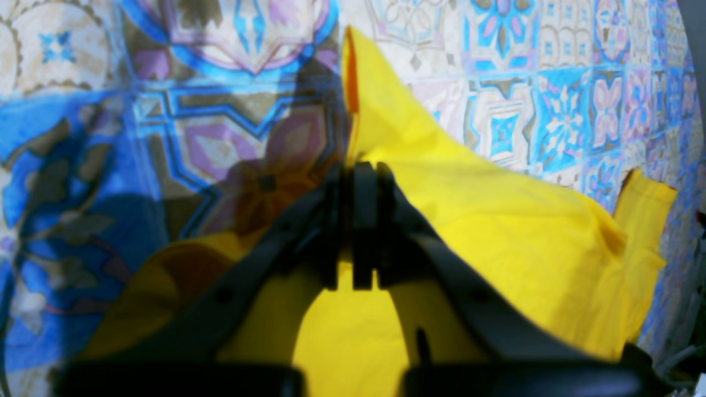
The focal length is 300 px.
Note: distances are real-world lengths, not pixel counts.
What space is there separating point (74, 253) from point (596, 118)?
0.411 meters

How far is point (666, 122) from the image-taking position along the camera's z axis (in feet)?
1.400

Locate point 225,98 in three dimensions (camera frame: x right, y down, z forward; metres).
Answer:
(-0.056, -0.043, 0.125)

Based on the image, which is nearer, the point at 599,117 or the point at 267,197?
the point at 267,197

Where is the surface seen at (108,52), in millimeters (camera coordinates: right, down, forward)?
(-88, -53, 104)

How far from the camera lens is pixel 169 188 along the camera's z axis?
11.9cm

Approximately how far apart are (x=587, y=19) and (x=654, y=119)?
0.234 metres

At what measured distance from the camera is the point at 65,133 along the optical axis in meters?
0.101

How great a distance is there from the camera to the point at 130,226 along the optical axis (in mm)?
114

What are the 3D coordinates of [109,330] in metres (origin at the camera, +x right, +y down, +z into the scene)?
(-0.092, 0.047, 0.109)

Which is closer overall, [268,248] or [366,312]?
[268,248]

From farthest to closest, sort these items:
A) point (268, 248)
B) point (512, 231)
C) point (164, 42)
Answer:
point (512, 231)
point (164, 42)
point (268, 248)

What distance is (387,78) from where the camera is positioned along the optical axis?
0.155 metres

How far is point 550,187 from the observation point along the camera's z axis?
0.852ft

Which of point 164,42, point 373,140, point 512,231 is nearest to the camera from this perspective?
point 164,42

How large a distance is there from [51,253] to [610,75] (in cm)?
45.2

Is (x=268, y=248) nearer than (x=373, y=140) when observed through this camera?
Yes

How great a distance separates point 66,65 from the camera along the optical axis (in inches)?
3.91

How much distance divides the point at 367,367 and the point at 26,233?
0.542ft

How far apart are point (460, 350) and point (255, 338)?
43 mm

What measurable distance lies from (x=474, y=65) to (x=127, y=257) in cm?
22.0

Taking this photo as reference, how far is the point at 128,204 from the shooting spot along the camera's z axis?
4.43 inches

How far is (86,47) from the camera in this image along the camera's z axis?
10.1cm
